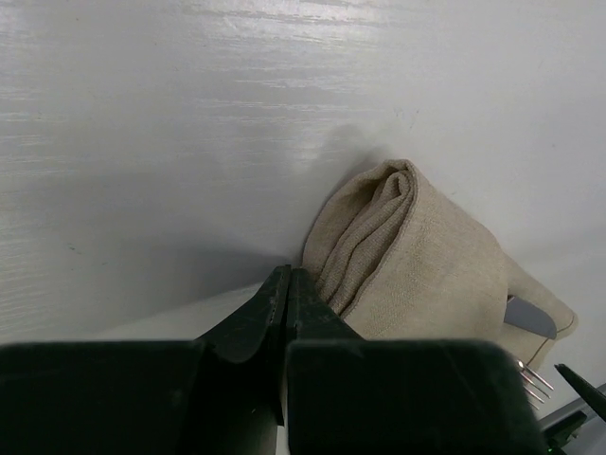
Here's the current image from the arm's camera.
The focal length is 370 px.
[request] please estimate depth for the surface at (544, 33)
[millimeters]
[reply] 148 mm
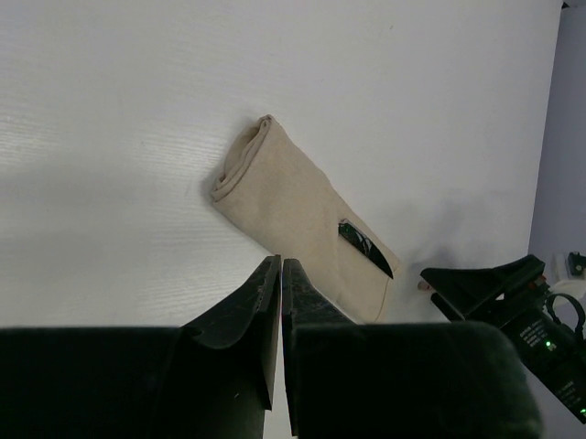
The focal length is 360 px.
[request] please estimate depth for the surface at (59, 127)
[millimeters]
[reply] 233 mm
